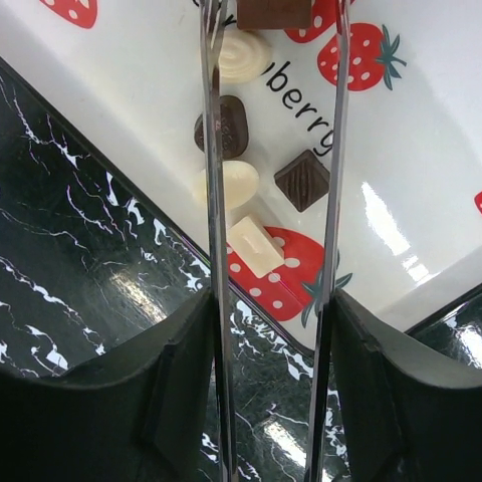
What's the camera's distance to the chocolate at pixel [304, 180], in inches?
8.6

Ignore everything else; how wide is the chocolate at pixel [304, 180], in inches?
1.0

